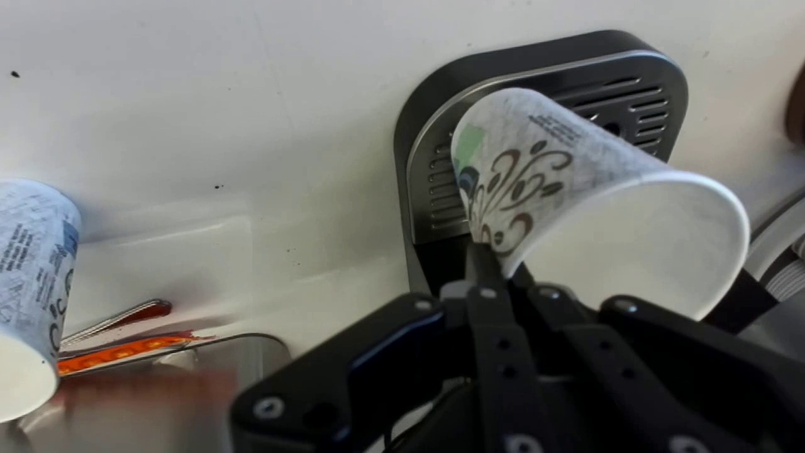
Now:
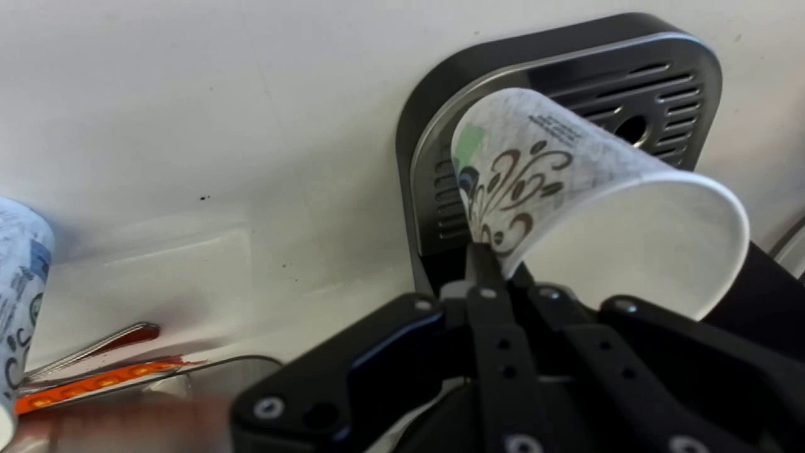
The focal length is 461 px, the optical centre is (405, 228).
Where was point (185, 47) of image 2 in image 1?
[208, 52]
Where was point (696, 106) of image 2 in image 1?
[665, 116]
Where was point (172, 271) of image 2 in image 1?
[185, 253]
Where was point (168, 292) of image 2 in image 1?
[180, 272]
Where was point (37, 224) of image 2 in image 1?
[67, 207]
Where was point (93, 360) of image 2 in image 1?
[110, 333]
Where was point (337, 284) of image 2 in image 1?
[335, 269]
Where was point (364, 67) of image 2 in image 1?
[367, 72]
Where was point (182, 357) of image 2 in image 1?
[192, 332]
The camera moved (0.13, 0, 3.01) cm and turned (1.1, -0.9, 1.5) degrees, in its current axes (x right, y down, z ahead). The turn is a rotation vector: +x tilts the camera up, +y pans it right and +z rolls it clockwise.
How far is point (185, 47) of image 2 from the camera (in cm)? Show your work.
Match in image 1: (208, 52)
Lens distortion: small
Corrected for the turn = (208, 52) rotated by (-1.1, 0.9, -1.5) degrees = (213, 68)
Parallax in x = 213 - 185 = 28 px
Pixels from centre = 213 - 405 = -192 px
Depth = (focal length · move right - pixels from centre · move ahead) / parallax = (461 · 0.13 - (-192) · 3.01) / 28 = (59.93 - (-577.92)) / 28 = 637.85 / 28 = 22.8 cm
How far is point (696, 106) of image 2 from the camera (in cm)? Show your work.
Match in image 1: (665, 116)
Lens distortion: small
Corrected for the turn = (665, 116) rotated by (-1.1, 0.9, -1.5) degrees = (670, 117)
Parallax in x = 670 - 696 = -26 px
Pixels from centre = 670 - 405 = 265 px
Depth = (focal length · move right - pixels from centre · move ahead) / parallax = (461 · 0.13 - 265 · 3.01) / (-26) = (59.93 - 797.65) / (-26) = -737.72 / (-26) = 28.4 cm
